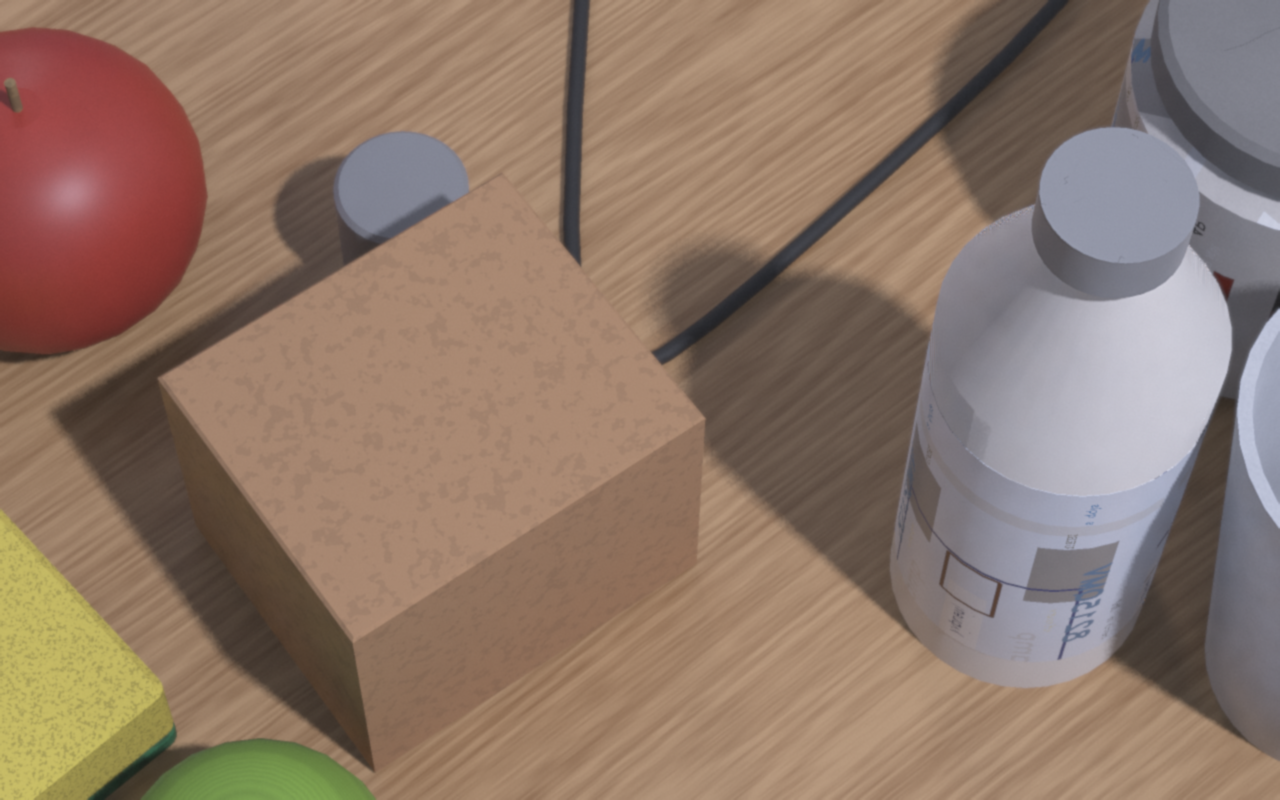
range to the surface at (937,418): 648 millimetres
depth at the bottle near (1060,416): 617 millimetres
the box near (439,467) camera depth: 665 millimetres
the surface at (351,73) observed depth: 801 millimetres
